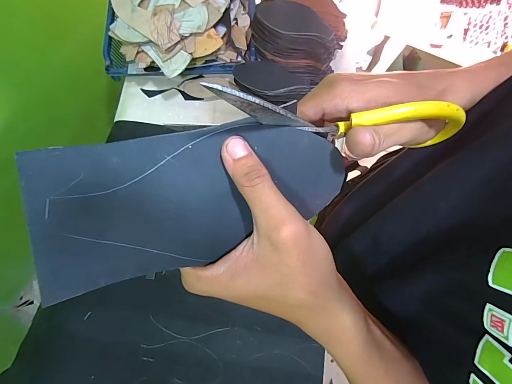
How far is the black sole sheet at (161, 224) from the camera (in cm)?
16.7
